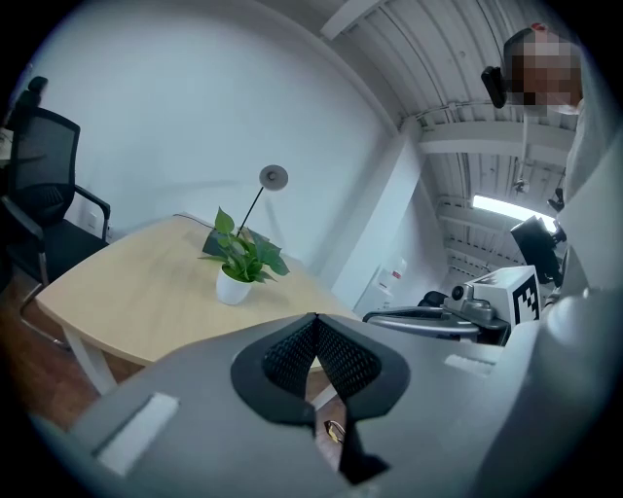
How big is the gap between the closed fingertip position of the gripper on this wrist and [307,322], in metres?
0.021

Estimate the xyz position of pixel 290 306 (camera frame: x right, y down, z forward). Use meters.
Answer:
(-0.079, 0.215, 0.497)

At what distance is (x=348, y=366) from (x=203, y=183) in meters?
1.128

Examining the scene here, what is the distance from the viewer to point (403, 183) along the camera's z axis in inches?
54.57

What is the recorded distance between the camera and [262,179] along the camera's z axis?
0.673 m

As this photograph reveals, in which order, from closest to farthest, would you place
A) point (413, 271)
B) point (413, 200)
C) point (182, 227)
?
point (182, 227)
point (413, 200)
point (413, 271)

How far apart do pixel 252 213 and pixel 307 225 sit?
1.536ft

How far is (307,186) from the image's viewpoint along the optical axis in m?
1.151

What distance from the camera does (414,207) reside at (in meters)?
2.096

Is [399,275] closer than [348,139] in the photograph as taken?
No

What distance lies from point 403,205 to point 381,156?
2.038 ft

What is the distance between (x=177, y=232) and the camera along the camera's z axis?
0.489 metres

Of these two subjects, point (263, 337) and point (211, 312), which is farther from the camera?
point (211, 312)

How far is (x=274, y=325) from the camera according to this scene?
0.085 metres

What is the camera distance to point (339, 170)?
4.076ft

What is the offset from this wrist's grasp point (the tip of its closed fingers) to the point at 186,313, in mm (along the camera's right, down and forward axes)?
(-266, 84, 119)

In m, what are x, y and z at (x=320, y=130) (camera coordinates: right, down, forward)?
(0.065, -0.959, 1.028)

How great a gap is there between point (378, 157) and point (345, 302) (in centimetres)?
164.2

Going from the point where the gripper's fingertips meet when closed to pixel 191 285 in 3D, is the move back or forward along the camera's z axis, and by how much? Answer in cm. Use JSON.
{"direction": "forward", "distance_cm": 19.8}

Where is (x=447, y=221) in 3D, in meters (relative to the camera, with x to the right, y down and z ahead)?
(3.481, -0.656, 2.992)

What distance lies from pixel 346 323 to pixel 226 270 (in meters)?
0.335

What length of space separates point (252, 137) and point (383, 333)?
118.8 centimetres

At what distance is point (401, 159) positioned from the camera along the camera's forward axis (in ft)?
4.196

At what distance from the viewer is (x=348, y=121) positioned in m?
1.103

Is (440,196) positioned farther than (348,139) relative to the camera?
Yes

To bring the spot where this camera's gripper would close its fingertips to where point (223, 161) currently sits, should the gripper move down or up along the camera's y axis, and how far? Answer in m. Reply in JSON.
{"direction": "up", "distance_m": 0.612}

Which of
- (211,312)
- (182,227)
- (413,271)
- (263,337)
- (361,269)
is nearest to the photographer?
(263,337)
